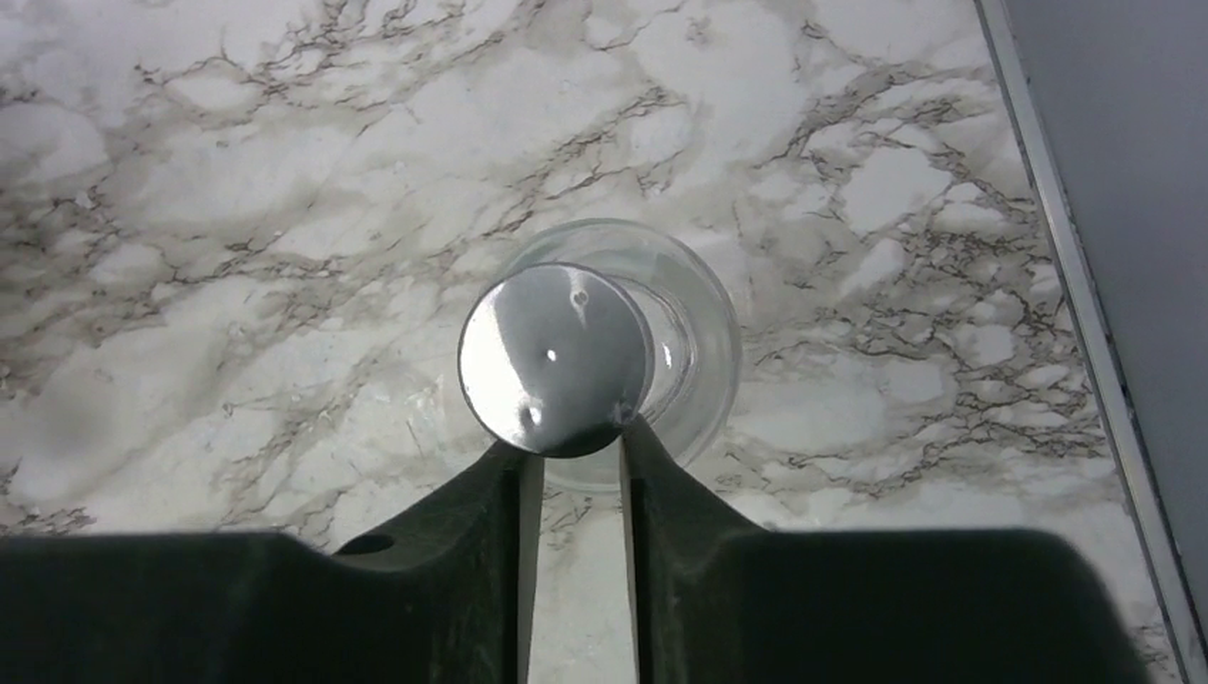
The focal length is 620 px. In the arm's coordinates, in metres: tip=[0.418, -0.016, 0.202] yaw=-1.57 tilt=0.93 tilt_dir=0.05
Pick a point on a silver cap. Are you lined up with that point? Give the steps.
Silver cap: pixel (556, 369)
Going straight down, the gripper lands at: (585, 424)
Gap right in the picture: about -0.002 m
Gap up in the picture: about 0.012 m
Picture right, in the arm's axes = (cos(yaw), sin(yaw)) = (cos(-1.57), sin(-1.57)) = (0.001, -1.000)
Picture up, in the arm's axes = (-sin(yaw), cos(yaw)) = (1.000, 0.001)
Move = gap right * picture right + gap up * picture up = -0.002 * (0.001, -1.000) + 0.012 * (1.000, 0.001) = (0.012, 0.002) m
Target = tip + move = (0.418, -0.016) + (0.012, 0.002) = (0.430, -0.014) m
Distance to move = sqrt(0.012^2 + 0.002^2) = 0.012 m
Lined up (within 0.02 m)? 0.012 < 0.02, so yes
